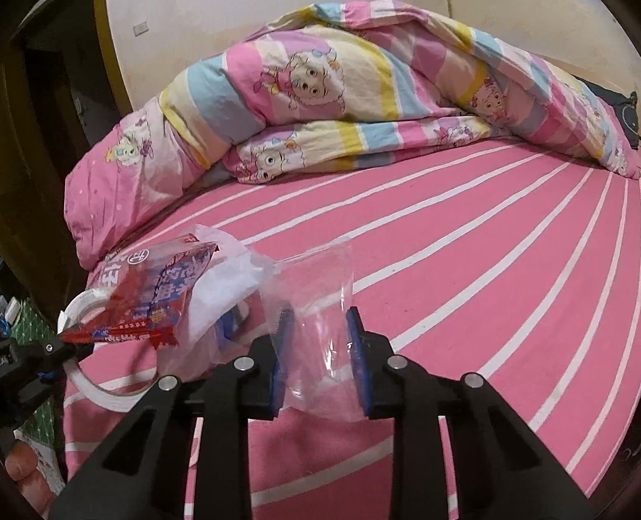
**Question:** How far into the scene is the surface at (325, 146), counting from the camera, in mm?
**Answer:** Roughly 366 mm.

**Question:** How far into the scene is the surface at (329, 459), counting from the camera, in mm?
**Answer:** Roughly 130 mm.

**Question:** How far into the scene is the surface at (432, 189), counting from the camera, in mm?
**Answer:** Roughly 331 mm.

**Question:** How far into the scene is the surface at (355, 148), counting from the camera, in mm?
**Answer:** Roughly 368 mm.

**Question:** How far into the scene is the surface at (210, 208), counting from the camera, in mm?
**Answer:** Roughly 386 mm.

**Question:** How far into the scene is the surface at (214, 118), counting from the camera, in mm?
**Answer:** Roughly 327 mm.

